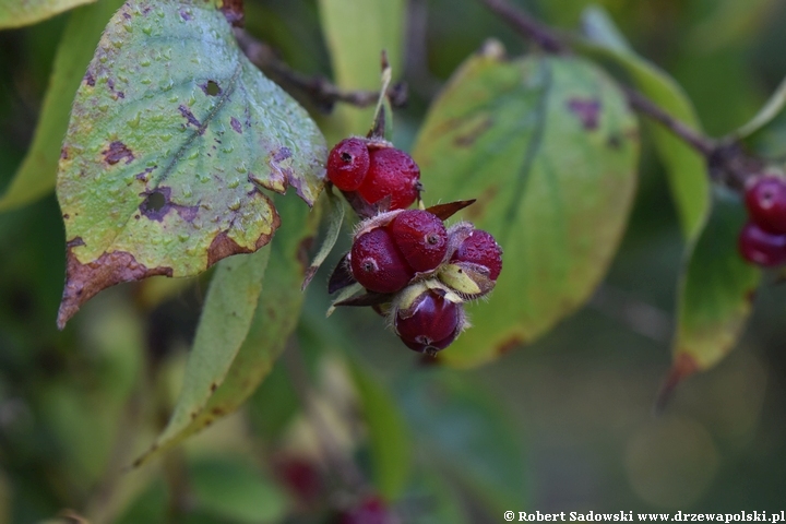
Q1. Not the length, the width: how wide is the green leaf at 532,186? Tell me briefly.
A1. Roughly 2.6 cm.

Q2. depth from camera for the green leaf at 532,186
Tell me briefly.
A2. 14.4 cm, roughly.

